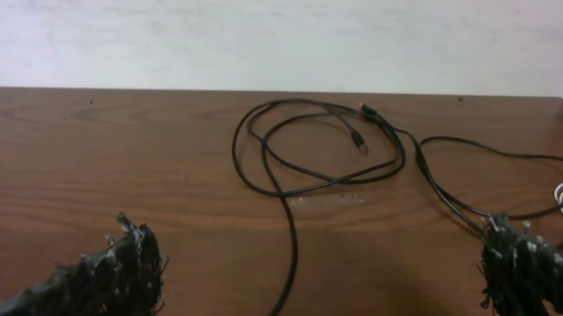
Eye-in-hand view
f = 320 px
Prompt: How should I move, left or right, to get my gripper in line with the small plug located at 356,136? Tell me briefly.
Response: Looks like right.

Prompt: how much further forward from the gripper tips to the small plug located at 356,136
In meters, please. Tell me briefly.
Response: The small plug located at 356,136 is 0.360 metres ahead.

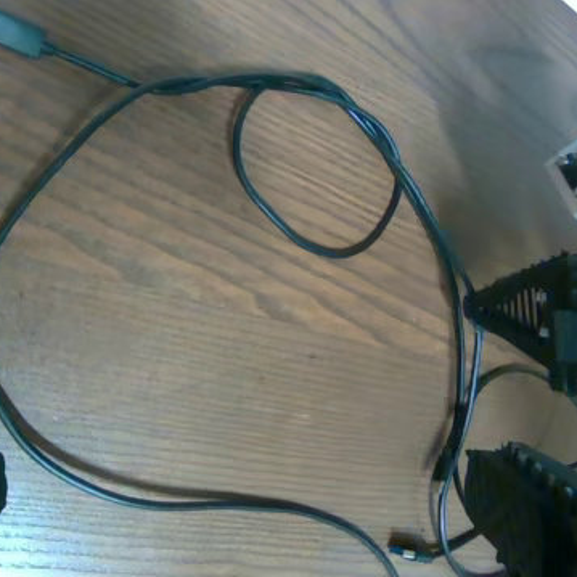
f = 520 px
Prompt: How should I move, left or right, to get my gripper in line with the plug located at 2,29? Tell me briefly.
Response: Looks like left.

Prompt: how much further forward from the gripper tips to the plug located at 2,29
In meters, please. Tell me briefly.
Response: The plug located at 2,29 is 0.198 metres ahead.

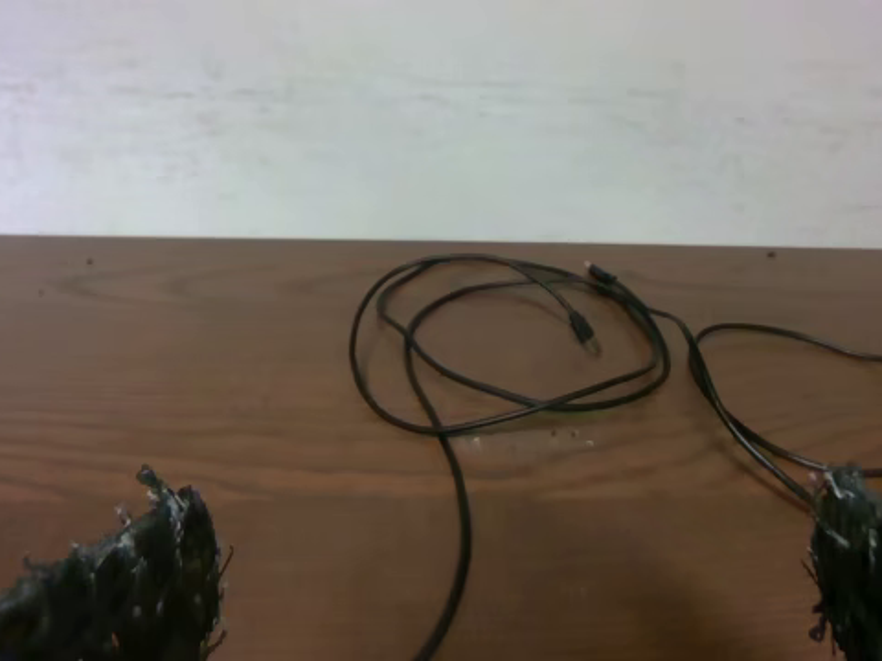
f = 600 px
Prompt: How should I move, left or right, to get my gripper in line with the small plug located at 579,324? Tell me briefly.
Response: Looks like right.

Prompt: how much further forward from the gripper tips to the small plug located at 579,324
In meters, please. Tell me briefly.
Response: The small plug located at 579,324 is 0.361 metres ahead.

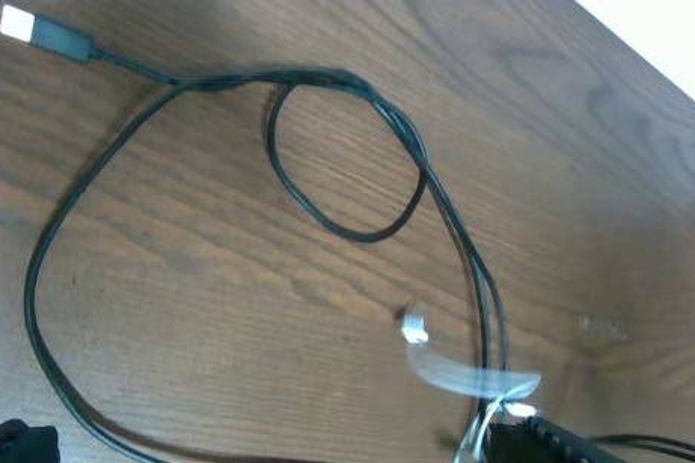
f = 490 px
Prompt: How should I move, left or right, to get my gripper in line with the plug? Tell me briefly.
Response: Looks like left.

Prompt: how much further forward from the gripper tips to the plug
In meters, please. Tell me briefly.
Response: The plug is 0.198 metres ahead.

